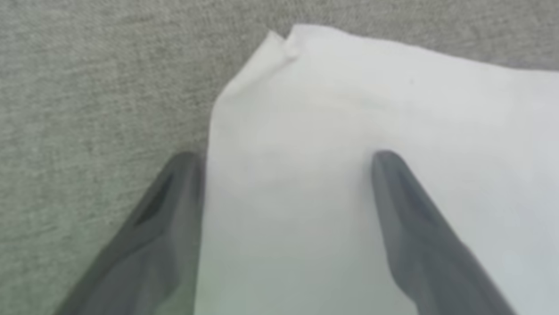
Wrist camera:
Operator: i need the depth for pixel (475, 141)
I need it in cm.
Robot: 11.6 cm.
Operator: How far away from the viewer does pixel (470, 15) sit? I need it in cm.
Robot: 12.1 cm.
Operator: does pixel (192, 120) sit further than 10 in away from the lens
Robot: No.
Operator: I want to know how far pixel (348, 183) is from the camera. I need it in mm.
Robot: 113 mm.
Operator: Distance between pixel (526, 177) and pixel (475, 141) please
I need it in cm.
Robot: 1.7 cm.
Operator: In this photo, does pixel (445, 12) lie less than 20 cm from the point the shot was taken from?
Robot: Yes.
